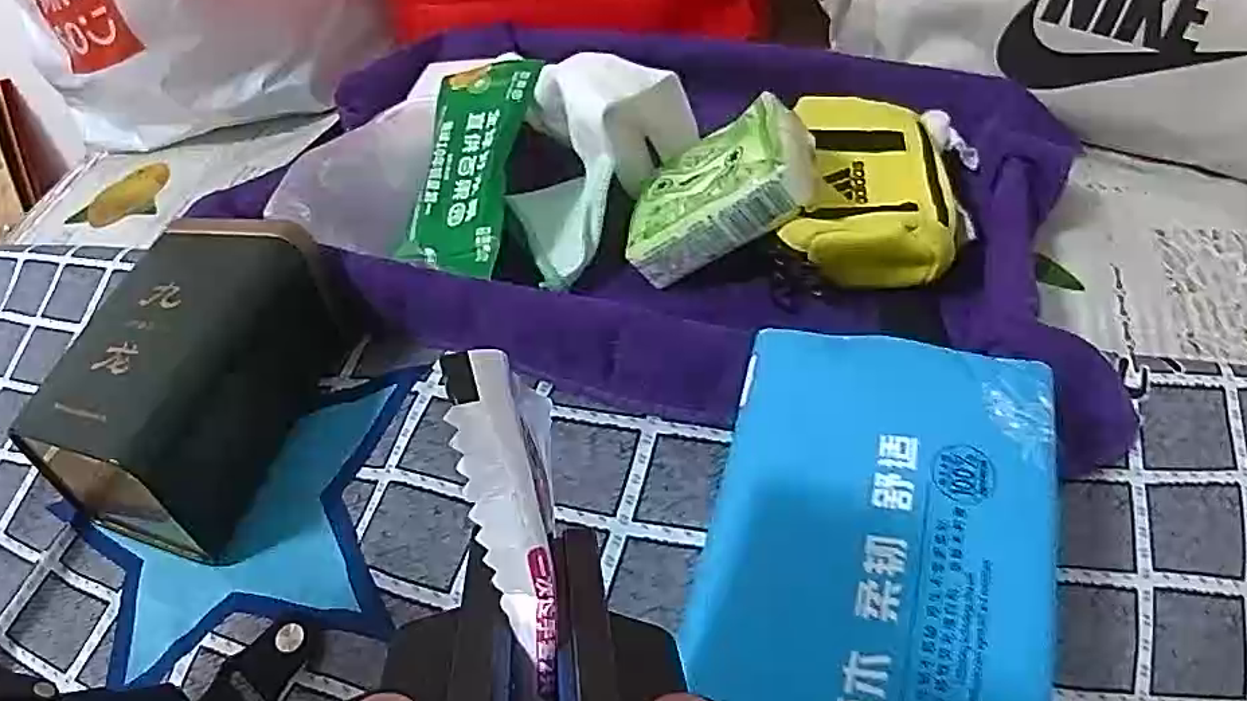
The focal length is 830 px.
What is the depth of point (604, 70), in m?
0.319
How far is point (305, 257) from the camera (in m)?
0.308
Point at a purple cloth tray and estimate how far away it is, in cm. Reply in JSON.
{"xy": [1027, 152], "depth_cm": 29.0}
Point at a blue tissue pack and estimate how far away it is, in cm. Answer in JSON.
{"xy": [892, 555], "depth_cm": 16.6}
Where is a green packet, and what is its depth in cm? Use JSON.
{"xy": [469, 172], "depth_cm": 35.0}
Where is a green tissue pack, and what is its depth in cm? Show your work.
Position in the image: (718, 192)
Opposite edges: (627, 263), (808, 135)
Apparent size = sqrt((808 - 627)^2 + (263 - 135)^2) = 222 px
Actual size ≈ 8.3 cm
Distance = focal length * actual size / apparent size = 830 * 8.3 / 222 = 31.0 cm
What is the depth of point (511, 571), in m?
0.096
